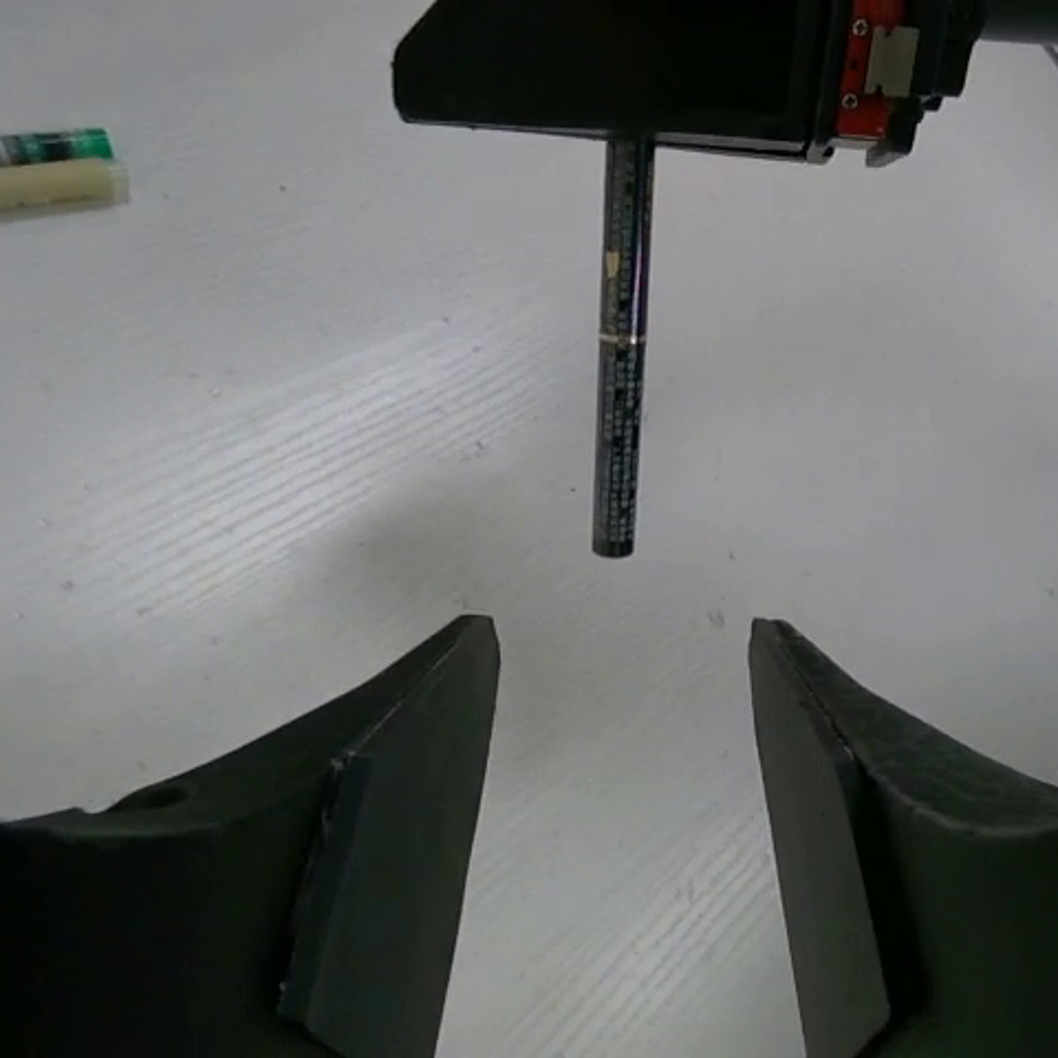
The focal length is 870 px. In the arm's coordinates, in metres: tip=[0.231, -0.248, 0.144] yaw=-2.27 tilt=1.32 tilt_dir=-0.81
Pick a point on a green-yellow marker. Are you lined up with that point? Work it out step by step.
Green-yellow marker: pixel (27, 153)
Where the gripper would land if lowered straight down: (462, 757)
Error right in the image: about -0.152 m
Error up in the image: about 0.173 m
Image right, in the arm's axes = (cos(yaw), sin(yaw)) = (cos(-2.27), sin(-2.27)) = (-0.644, -0.765)
Image up, in the arm's axes = (-sin(yaw), cos(yaw)) = (0.765, -0.644)
Move = error right * image right + error up * image up = -0.152 * (-0.644, -0.765) + 0.173 * (0.765, -0.644) = (0.230, 0.005) m
Target = tip + move = (0.231, -0.248) + (0.230, 0.005) = (0.461, -0.243) m
Distance to move = sqrt(0.230^2 + 0.005^2) = 0.230 m
Lined up (within 0.02 m)? 0.230 >= 0.02, so no
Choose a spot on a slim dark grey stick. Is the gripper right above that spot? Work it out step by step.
Slim dark grey stick: pixel (631, 159)
Where the gripper would land if lowered straight down: (462, 757)
Error right in the image: about -0.008 m, ignoring height (the point only appears right of the landing spot because of the viewpoint)
Error up in the image: about 0.082 m
Image right, in the arm's axes = (cos(yaw), sin(yaw)) = (cos(-2.27), sin(-2.27)) = (-0.644, -0.765)
Image up, in the arm's axes = (-sin(yaw), cos(yaw)) = (0.765, -0.644)
Move = error right * image right + error up * image up = -0.008 * (-0.644, -0.765) + 0.082 * (0.765, -0.644) = (0.068, -0.047) m
Target = tip + move = (0.231, -0.248) + (0.068, -0.047) = (0.299, -0.295) m
Distance to move = sqrt(0.068^2 + (-0.047)^2) = 0.083 m
Lined up (within 0.02 m)? 0.083 >= 0.02, so no
